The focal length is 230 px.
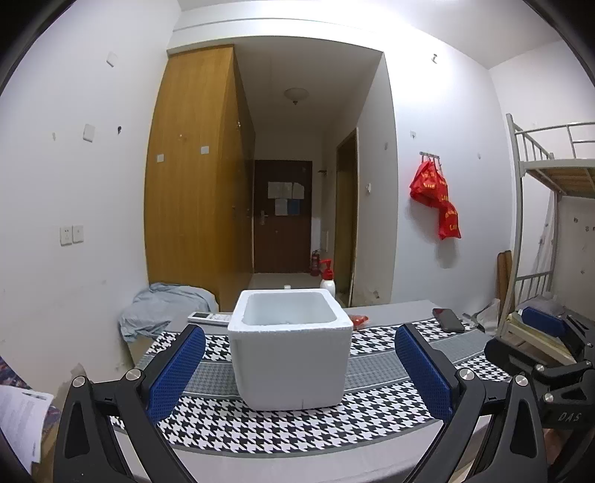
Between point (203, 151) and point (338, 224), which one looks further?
point (338, 224)

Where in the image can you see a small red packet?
[358, 320]

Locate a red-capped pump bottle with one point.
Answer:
[327,282]

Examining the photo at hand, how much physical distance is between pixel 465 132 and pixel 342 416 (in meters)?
2.308

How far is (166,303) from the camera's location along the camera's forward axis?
129.0cm

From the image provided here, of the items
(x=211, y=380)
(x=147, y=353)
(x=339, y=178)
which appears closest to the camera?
(x=211, y=380)

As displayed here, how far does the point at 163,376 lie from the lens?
6.8 cm

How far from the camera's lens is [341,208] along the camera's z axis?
9.833 feet

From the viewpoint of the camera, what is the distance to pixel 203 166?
140.7 centimetres

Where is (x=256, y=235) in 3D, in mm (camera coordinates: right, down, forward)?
(-767, -416, 4043)

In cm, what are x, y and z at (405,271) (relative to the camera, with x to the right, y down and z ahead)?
(79.1, 9.3, 158.5)

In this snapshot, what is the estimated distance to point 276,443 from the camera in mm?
253

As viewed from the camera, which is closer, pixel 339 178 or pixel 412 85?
pixel 412 85

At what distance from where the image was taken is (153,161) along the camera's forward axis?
52.81 inches

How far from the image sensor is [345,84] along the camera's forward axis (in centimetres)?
196.2

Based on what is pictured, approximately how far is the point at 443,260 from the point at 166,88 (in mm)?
2673

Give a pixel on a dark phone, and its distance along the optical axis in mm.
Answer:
[448,320], 602 mm

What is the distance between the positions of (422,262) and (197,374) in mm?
1676

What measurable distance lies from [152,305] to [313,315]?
1.249 metres

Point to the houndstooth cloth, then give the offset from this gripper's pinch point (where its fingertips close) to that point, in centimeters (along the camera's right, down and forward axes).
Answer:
(376, 405), offset (13.5, 22.2, 19.4)

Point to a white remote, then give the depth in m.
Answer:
(208,318), 0.631 m

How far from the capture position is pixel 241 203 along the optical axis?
2690mm
